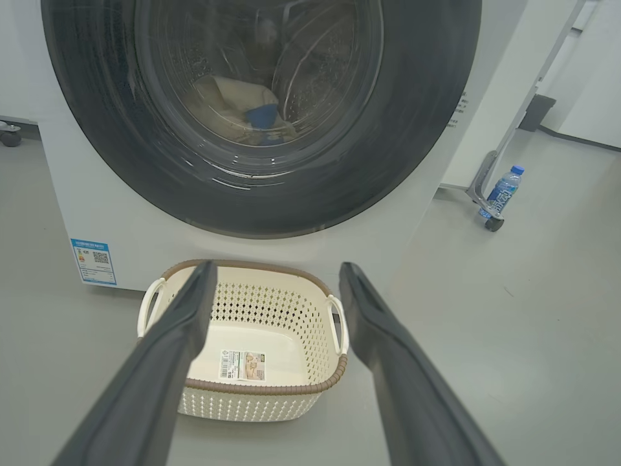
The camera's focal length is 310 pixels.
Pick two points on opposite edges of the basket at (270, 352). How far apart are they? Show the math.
True span ≈ 24.2 cm
Opposite edges: (253, 421), (292, 269)
Span in pixels = sqrt((292 - 253)^2 + (421 - 269)^2) = 157 px
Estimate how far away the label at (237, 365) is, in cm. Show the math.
True span ≈ 7.7 cm
Opposite edges: (220, 365), (264, 366)
Span in pixels = sqrt((264 - 220)^2 + (366 - 365)^2) = 44 px
Distance = focal length * true span / span in pixels = 310 * 7.7 / 44 = 54.2 cm
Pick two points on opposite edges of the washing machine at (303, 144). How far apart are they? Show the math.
True span ≈ 58.4 cm
Opposite edges: (43, 144), (457, 144)
Span in pixels = 457 - 43 = 414 px
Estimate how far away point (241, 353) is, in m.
0.565
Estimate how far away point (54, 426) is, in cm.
43.4
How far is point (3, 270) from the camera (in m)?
0.645
